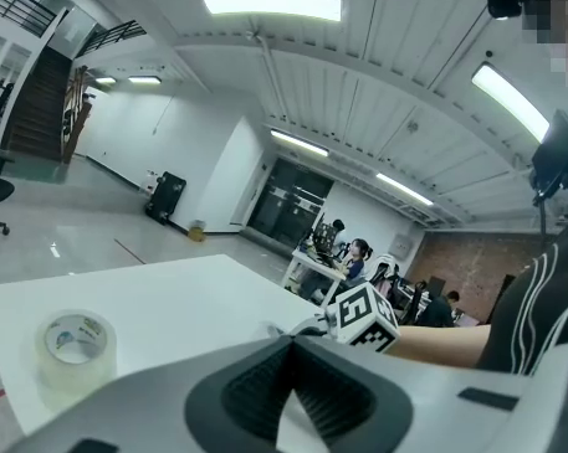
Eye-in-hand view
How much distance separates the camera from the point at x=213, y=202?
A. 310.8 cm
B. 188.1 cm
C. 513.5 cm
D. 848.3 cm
A. 310.8 cm
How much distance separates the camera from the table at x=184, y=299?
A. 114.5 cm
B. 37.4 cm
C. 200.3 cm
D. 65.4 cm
B. 37.4 cm
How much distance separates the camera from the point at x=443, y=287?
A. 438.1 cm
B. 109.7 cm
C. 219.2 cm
C. 219.2 cm
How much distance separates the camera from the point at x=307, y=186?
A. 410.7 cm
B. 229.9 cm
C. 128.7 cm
A. 410.7 cm
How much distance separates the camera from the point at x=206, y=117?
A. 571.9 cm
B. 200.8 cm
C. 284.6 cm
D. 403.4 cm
C. 284.6 cm
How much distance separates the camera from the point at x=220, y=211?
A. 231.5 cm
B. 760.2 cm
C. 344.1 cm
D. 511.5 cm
C. 344.1 cm
